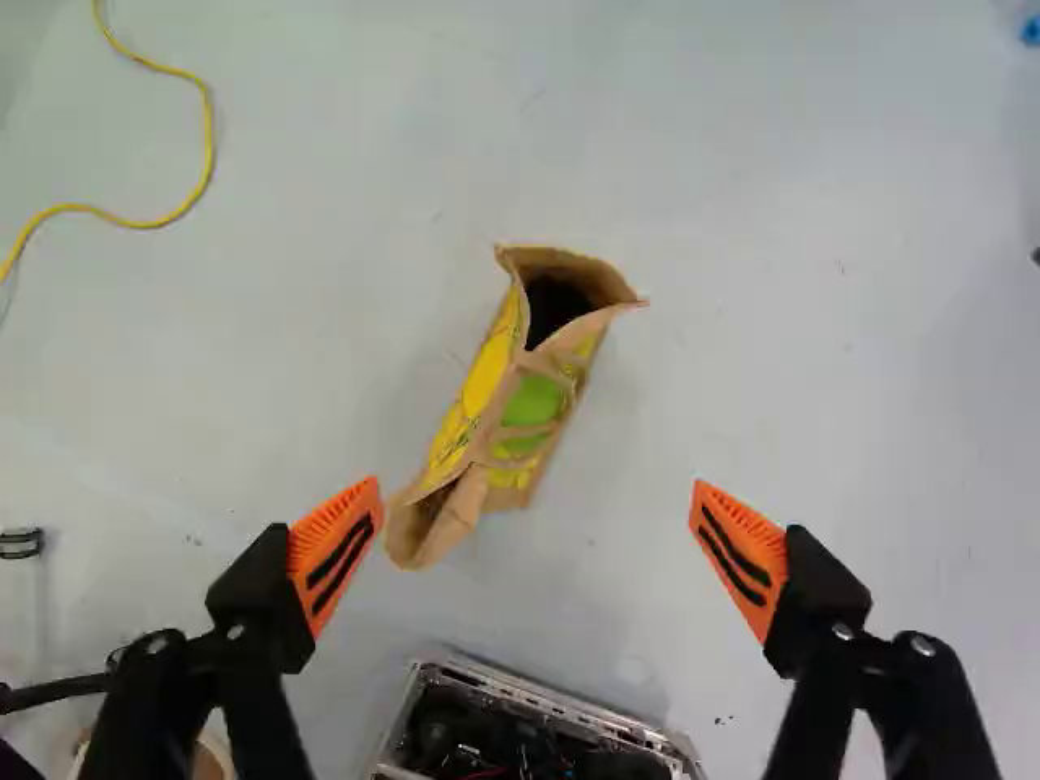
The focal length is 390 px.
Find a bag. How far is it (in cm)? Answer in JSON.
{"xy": [499, 431], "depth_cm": 56.4}
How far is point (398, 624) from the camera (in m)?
0.802
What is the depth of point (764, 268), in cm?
80.3
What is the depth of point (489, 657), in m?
0.793
